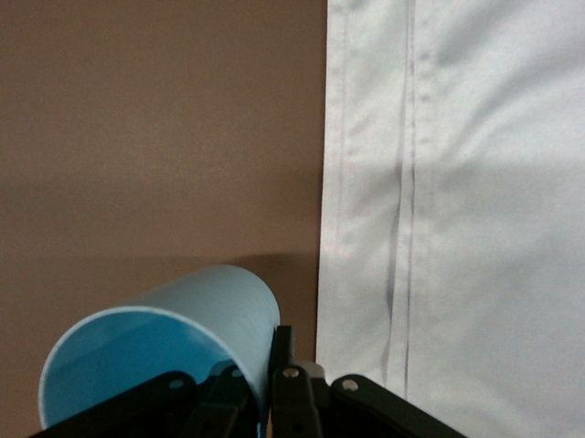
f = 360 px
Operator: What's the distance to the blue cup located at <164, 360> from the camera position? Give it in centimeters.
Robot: 17.4 cm.
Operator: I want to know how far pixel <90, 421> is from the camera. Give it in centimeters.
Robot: 9.3 cm.
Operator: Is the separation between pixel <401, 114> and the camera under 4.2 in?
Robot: No.
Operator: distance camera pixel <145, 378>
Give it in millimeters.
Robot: 163 mm.
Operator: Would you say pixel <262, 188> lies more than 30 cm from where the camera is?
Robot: No.
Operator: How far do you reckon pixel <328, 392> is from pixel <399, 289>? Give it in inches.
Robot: 4.3 in.
